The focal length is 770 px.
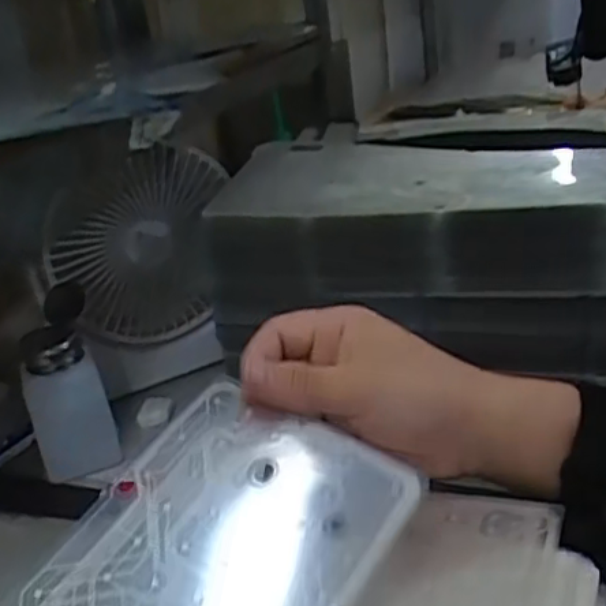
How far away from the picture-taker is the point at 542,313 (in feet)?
1.60

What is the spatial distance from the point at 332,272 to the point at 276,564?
24.1 cm

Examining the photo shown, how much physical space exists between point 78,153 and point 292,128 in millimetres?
478

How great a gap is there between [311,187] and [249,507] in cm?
28.9

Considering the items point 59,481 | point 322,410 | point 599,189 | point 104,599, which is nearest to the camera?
point 104,599

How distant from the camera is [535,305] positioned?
48.7cm

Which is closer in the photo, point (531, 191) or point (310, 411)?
point (310, 411)

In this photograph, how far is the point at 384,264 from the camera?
0.51 m

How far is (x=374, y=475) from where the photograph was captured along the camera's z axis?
13.69 inches

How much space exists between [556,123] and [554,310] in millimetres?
401

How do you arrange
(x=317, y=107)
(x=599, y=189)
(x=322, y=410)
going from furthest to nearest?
(x=317, y=107)
(x=599, y=189)
(x=322, y=410)

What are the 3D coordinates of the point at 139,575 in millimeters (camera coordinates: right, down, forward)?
(-69, 115, 329)

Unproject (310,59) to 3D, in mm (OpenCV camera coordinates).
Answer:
(7, -222, 703)

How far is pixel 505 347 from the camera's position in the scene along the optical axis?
508mm

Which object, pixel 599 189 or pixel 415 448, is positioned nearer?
pixel 415 448

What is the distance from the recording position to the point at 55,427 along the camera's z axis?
1.785 ft

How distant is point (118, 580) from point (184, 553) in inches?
1.16

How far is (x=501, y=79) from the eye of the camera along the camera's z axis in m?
2.12

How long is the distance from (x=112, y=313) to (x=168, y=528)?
33.3 centimetres

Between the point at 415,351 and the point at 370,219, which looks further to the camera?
the point at 370,219

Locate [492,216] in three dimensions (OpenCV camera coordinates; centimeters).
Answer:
(11.7, -5.4, 48.0)

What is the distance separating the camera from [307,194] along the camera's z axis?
1.883ft

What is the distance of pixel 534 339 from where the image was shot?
49.8 centimetres
